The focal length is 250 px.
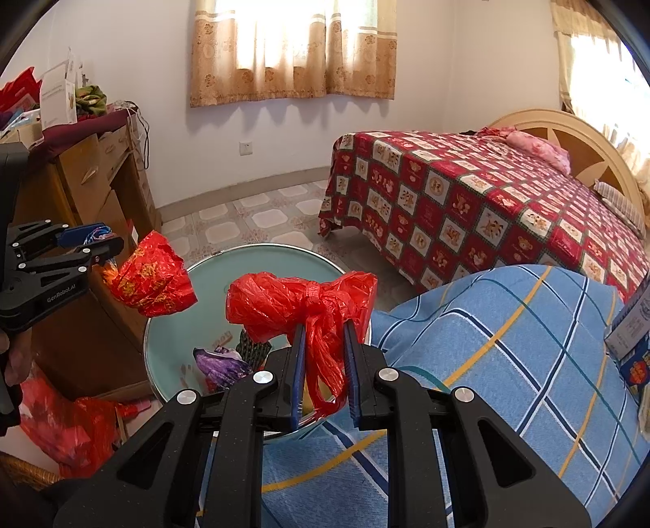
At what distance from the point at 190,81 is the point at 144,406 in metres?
1.59

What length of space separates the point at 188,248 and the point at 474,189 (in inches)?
52.26

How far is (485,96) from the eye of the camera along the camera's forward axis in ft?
5.50

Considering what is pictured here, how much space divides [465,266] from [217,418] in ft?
2.38

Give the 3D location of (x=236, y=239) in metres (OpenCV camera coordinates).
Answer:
(-0.461, -0.147, 1.310)

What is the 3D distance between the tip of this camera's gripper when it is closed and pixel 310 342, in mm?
23

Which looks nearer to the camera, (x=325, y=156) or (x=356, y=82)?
(x=356, y=82)

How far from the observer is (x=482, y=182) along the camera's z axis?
543 mm

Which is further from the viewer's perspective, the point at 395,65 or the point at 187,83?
the point at 395,65

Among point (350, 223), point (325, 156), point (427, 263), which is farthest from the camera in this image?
point (325, 156)

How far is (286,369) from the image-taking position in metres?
0.08

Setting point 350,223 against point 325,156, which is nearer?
point 350,223

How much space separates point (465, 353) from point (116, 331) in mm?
656

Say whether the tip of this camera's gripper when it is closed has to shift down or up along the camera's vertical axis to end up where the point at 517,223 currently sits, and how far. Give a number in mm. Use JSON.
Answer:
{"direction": "up", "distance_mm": 138}

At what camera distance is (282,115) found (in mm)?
1454

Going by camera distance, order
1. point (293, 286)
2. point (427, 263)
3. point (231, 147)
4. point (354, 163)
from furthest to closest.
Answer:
point (231, 147)
point (354, 163)
point (427, 263)
point (293, 286)

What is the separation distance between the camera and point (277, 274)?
0.31m

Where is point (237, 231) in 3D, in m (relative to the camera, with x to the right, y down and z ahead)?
(-0.480, -0.200, 1.366)

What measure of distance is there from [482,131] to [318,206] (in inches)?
60.78

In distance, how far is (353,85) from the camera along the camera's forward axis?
4.809ft

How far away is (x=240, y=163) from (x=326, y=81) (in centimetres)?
81.6

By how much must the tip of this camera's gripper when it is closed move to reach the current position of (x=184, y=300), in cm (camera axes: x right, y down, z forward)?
(-10.1, -1.2, 3.4)

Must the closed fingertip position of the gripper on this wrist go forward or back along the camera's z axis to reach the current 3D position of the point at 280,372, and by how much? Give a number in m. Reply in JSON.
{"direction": "back", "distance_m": 0.049}

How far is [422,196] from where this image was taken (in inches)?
27.36

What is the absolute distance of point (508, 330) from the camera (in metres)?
0.19

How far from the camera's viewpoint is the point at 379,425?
0.06m

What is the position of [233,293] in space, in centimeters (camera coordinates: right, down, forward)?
(-4.8, 1.5, 13.1)
